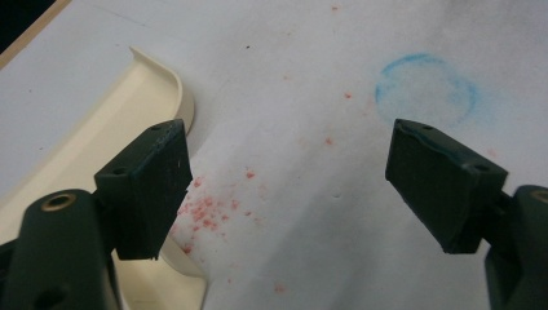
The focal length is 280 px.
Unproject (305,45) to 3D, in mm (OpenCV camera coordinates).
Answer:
(20, -71, 180)

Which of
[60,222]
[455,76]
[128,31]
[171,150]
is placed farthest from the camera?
[128,31]

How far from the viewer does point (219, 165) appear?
0.532 feet

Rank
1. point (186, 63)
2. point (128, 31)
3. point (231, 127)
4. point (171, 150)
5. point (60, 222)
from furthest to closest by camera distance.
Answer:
point (128, 31), point (186, 63), point (231, 127), point (171, 150), point (60, 222)

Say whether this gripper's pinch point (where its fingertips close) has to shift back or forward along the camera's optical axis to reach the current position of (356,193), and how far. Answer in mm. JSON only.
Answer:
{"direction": "forward", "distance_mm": 24}

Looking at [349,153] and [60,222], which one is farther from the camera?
[349,153]

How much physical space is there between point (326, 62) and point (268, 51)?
43 millimetres

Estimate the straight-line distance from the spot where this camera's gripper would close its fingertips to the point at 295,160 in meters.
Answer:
0.04

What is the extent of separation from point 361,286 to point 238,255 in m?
0.06

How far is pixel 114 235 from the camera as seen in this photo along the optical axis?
0.244 ft

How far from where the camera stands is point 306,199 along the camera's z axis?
0.14 m

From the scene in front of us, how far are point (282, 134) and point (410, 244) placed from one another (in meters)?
0.08

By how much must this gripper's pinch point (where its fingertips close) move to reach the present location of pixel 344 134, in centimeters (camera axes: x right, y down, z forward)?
(3.2, -0.6, 3.8)

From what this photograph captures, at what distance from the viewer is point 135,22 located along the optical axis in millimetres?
261

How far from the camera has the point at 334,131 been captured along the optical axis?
0.488ft

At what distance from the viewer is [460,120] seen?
0.428 feet

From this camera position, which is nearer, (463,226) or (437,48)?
(463,226)

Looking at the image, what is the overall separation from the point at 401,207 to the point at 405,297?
3.6 centimetres

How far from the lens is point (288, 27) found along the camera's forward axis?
0.19 meters

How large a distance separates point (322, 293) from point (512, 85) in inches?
5.08

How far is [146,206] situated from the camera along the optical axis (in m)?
0.08

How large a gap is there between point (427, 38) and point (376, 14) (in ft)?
0.12

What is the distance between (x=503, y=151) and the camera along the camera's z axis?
0.392 ft

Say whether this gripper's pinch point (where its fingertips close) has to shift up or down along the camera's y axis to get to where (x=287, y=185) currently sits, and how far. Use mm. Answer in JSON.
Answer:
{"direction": "down", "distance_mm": 20}

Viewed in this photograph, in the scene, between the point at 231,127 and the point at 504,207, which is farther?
the point at 231,127

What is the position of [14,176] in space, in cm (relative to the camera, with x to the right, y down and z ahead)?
(-20.3, 1.6, 21.8)

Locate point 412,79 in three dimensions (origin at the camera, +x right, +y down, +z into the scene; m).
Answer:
(0.073, -0.040, 0.147)
